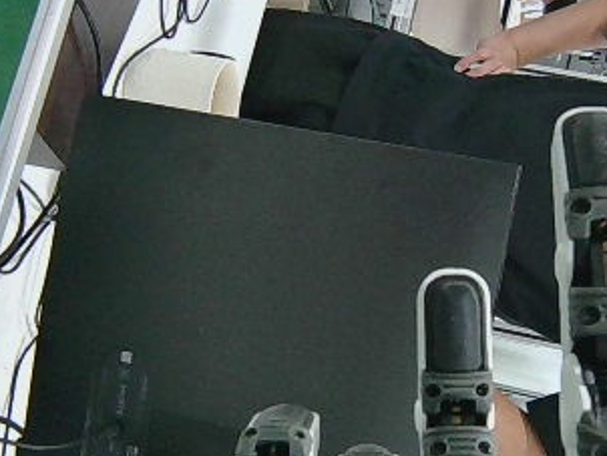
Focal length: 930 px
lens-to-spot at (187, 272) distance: 65.1 centimetres
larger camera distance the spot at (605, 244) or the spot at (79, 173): the spot at (79, 173)
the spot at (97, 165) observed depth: 67.2 centimetres
